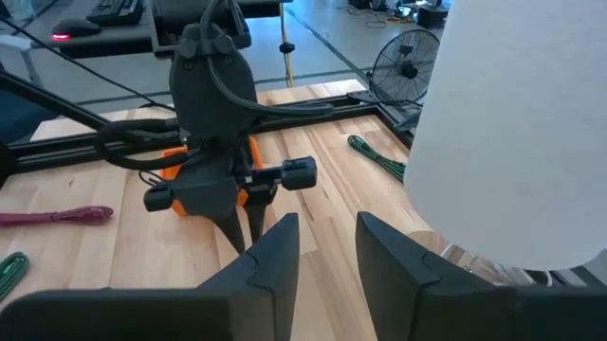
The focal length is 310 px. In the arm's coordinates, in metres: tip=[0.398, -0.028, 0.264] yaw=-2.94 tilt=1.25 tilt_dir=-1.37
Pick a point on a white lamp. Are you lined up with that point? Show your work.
White lamp: at (506, 171)
Spot straight below the gripper: below the picture
Offset right in the picture ≈ 0.113 m
Offset up in the picture ≈ 0.070 m
Picture right, in the arm's axes = (cos(yaw), sin(yaw)) = (cos(-2.94), sin(-2.94)) = (-0.980, -0.200)
Picture up, in the arm's axes = (-sin(yaw), cos(yaw)) = (0.200, -0.980)
Move = offset right × picture right + offset up × picture up = 0.113 × (-0.980, -0.200) + 0.070 × (0.200, -0.980) = (-0.097, -0.091) m
Target = tip + move = (0.398, -0.028) + (-0.097, -0.091) = (0.301, -0.119) m
Distance to move = √((-0.097)² + (-0.091)²) = 0.133 m
Lined up (within 0.02 m)? 0.133 ≥ 0.02, so no
